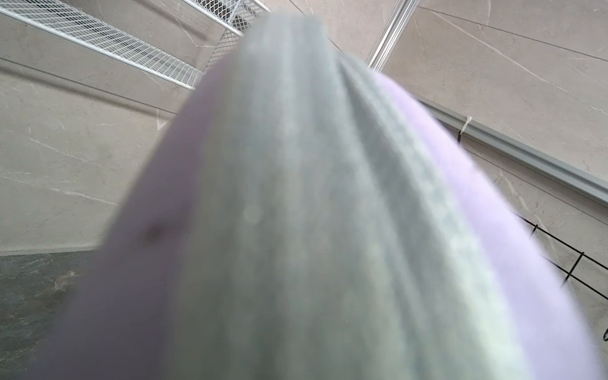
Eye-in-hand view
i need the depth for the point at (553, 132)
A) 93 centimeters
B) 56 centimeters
B) 56 centimeters
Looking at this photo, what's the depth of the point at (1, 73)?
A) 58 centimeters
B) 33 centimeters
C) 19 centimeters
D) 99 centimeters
B) 33 centimeters
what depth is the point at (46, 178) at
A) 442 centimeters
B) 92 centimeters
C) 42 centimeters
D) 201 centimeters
C) 42 centimeters
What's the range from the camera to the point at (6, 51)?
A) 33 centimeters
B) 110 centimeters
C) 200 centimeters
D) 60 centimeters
A) 33 centimeters
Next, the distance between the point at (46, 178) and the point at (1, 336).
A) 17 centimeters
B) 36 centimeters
A) 17 centimeters
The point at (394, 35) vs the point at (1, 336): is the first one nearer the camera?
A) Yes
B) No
B) No
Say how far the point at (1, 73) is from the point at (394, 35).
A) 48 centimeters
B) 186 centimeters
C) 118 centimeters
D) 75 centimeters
D) 75 centimeters
